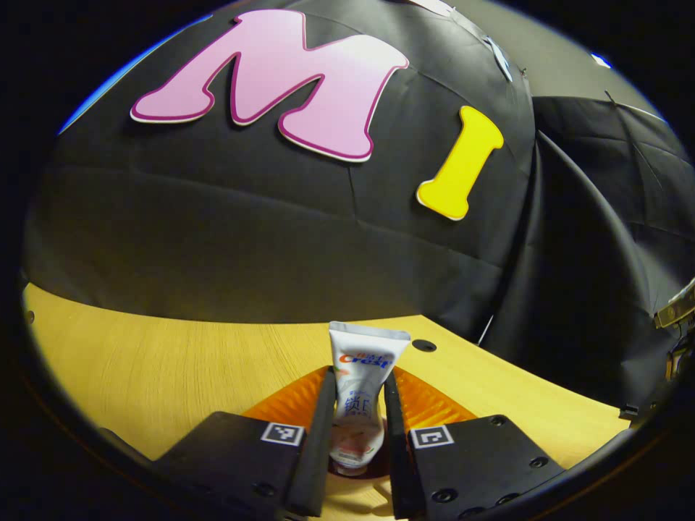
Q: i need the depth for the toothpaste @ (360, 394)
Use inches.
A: 4 inches
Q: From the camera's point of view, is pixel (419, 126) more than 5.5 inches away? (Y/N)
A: Y
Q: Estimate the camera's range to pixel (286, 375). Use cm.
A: 28 centimeters
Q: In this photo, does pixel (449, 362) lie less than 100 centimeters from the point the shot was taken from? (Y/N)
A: Y
